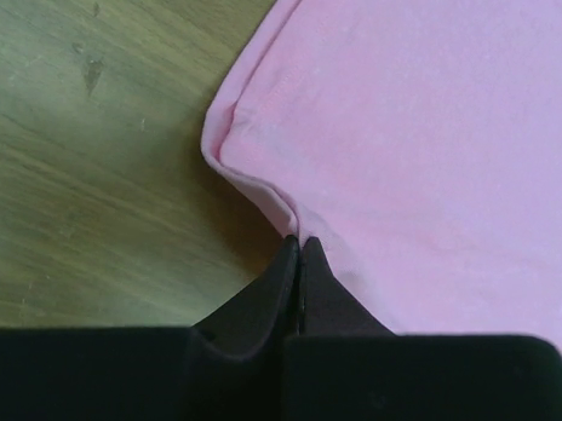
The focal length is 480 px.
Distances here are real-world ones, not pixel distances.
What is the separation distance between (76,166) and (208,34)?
0.257 feet

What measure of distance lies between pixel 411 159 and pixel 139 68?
0.151 metres

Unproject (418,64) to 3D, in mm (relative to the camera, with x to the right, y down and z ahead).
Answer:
(77, -82, 257)

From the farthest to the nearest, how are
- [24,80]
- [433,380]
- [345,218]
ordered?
[345,218], [24,80], [433,380]

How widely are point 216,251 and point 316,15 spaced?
124 millimetres

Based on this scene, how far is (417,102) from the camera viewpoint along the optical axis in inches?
10.26

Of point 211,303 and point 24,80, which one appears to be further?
point 211,303

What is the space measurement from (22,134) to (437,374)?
0.625 ft

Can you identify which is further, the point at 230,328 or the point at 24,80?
the point at 24,80

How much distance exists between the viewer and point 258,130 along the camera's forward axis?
0.220 m

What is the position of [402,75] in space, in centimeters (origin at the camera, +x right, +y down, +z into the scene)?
(6.7, -7.4, 25.4)

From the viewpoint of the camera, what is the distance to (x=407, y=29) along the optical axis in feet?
0.823

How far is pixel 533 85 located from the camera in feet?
0.996

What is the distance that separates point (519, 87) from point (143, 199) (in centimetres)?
24.6

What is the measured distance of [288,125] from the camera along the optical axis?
22.7 cm

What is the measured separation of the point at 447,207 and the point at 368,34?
11.4 centimetres

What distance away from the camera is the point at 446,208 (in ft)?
0.923

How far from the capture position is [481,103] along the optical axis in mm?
284

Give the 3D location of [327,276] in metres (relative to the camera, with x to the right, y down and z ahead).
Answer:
(0.011, 0.015, 0.108)

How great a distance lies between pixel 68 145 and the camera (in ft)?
0.628

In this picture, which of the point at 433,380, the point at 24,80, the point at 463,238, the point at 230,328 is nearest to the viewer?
the point at 433,380

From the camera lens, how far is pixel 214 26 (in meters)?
0.208

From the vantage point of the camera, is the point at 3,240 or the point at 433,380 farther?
the point at 3,240
